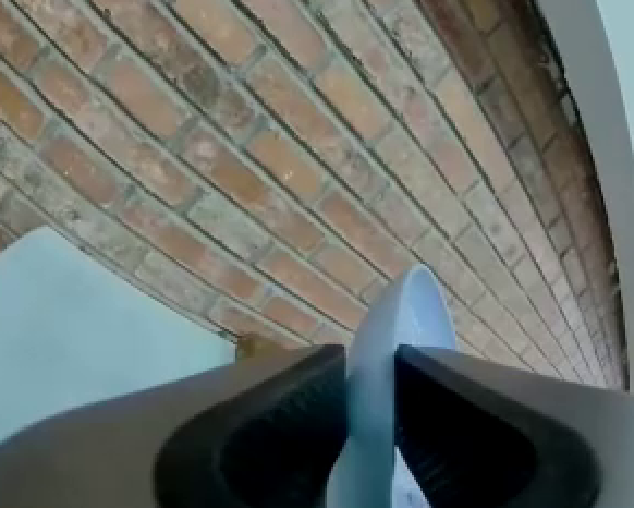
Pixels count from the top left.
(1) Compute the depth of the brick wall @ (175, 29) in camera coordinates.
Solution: 29.1 centimetres, roughly.
